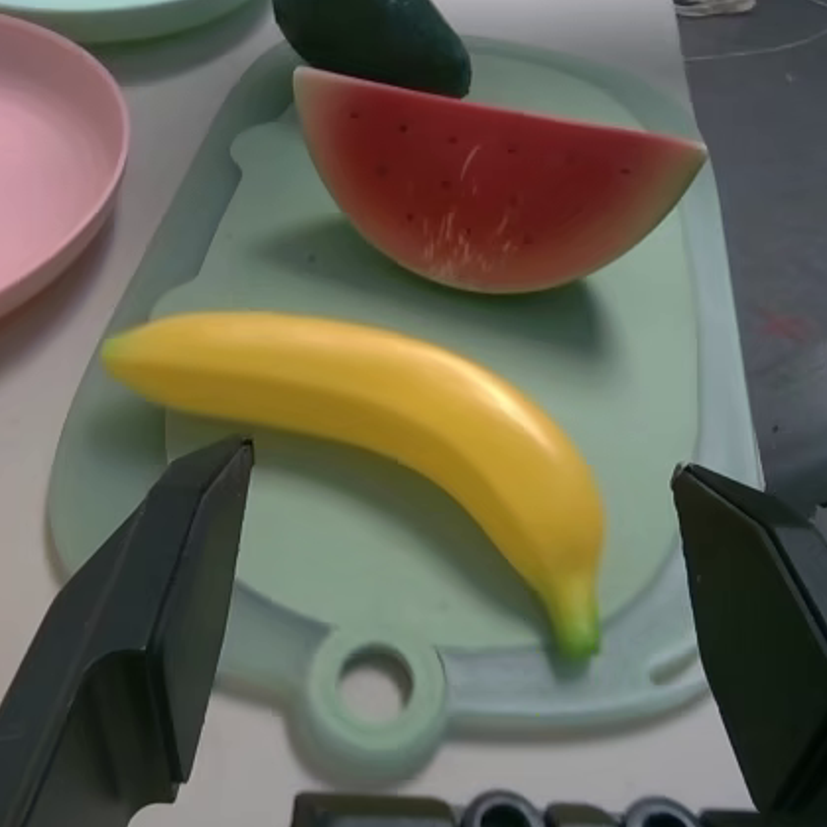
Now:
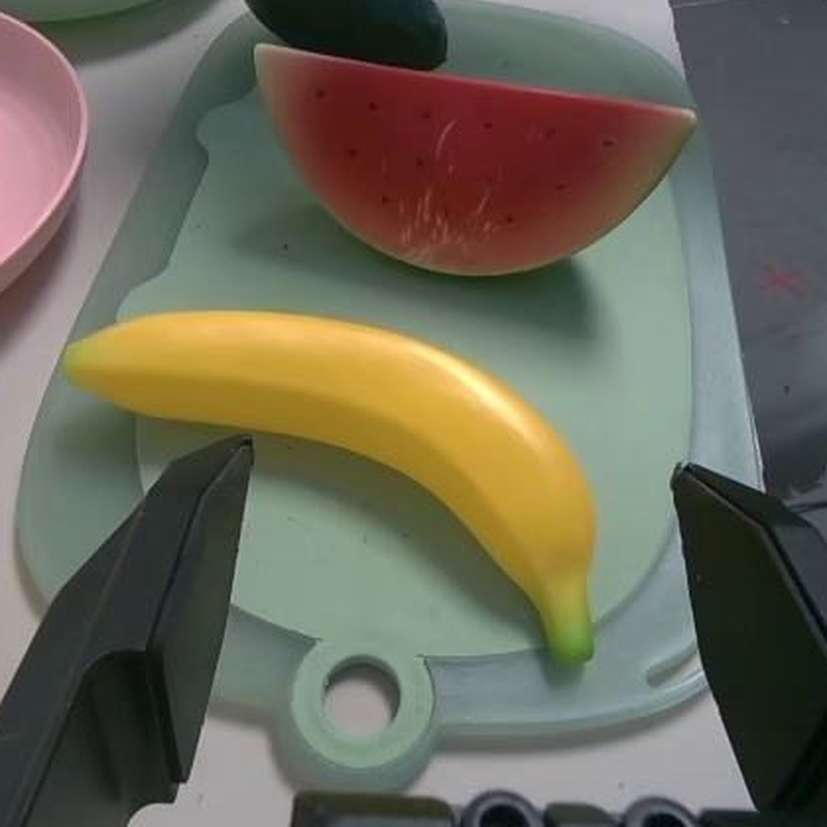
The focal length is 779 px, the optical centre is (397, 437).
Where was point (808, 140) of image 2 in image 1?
[809, 192]
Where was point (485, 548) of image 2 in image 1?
[498, 546]
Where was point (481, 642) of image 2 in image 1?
[491, 634]
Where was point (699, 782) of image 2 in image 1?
[701, 783]
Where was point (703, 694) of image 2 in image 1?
[705, 693]
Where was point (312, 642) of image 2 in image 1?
[328, 629]
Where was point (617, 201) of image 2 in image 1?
[631, 226]
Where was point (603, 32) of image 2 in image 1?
[618, 74]
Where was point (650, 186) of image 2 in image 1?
[662, 213]
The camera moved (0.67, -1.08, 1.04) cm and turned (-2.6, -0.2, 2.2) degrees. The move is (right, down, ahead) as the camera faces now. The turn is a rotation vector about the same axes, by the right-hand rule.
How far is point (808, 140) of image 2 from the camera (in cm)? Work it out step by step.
Same point in image 1: (809, 192)
Lens distortion: small
Without the rotation = (809, 192) rotated by (2.6, 0.2, -2.2) degrees = (809, 136)
Disparity in y = 136 − 140 = -4 px, too small to triangulate
Estimated depth ≈ 159.1 cm
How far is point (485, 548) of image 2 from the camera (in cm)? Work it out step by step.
Same point in image 1: (498, 546)
Lens distortion: small
Without the rotation = (498, 546) rotated by (2.6, 0.2, -2.2) degrees = (504, 506)
Disparity in y = 506 − 548 = -42 px
Pixels from centre = 506 − 437 = 69 px
Depth = (focal length × move down − pixels from centre × move ahead) / disparity = (779 × (-1.08) − 69 × 1.04) / (-42) = (-841.32 − 71.76) / (-42) = -913.08 / (-42) = 21.7 cm
